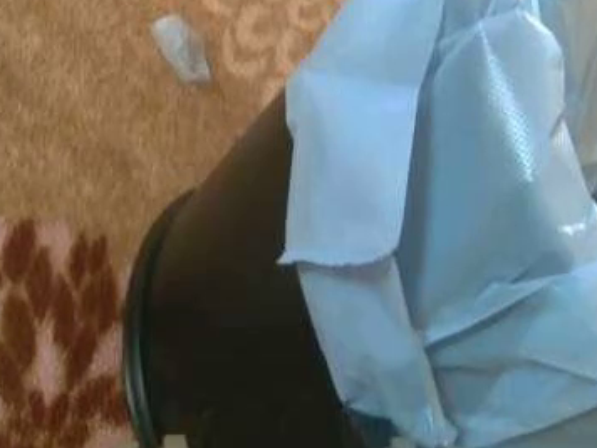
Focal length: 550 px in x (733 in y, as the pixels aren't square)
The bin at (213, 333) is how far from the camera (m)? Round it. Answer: 0.29 m
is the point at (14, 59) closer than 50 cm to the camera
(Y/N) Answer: Y
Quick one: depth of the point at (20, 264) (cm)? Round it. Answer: 31 cm
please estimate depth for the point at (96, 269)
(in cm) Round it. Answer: 35 cm
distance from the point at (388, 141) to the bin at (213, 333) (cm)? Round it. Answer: 14 cm
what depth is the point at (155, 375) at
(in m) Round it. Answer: 0.32 m
